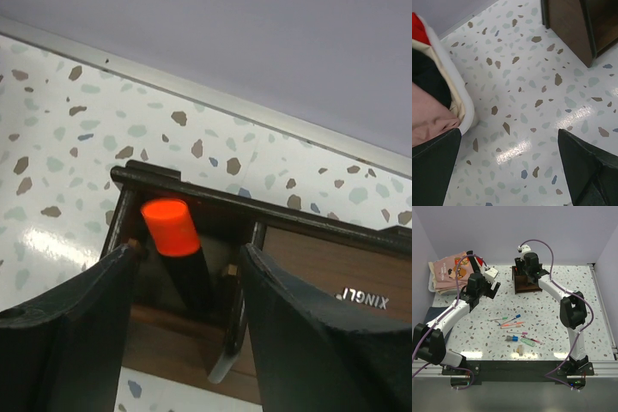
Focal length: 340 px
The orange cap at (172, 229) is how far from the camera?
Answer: Around 18.3cm.
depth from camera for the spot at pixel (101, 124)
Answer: Depth: 35.0cm.
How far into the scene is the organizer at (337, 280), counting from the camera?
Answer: That's 18.8cm.
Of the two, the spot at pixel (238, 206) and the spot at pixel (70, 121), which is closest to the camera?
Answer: It looks like the spot at pixel (238, 206) is nearer.
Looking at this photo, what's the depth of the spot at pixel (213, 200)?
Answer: 18.5cm, roughly.
